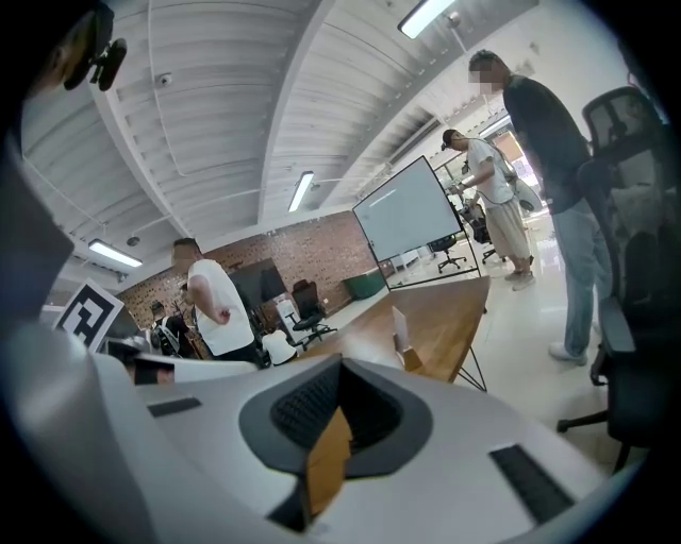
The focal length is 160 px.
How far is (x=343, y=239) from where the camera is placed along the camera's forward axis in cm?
454.7

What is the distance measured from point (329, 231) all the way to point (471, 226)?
3.37 m

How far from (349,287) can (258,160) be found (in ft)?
11.10

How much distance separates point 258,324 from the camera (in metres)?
2.63

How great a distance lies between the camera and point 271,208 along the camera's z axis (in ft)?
11.61

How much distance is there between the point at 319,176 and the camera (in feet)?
10.72

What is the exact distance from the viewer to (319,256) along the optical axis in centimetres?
409.1

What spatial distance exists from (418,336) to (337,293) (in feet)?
12.03

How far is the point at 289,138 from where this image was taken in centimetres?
188.7

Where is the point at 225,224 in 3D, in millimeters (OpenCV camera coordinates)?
(-2574, -1033, 3079)

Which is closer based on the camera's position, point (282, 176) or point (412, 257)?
point (282, 176)

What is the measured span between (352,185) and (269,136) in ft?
10.35

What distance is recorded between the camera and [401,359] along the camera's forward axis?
1.279 ft

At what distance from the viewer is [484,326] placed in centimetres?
116.9

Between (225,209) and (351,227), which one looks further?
(351,227)

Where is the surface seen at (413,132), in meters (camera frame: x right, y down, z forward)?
(1.610, -3.061, 2.714)

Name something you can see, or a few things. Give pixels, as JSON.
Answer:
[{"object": "card", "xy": [401, 332]}]
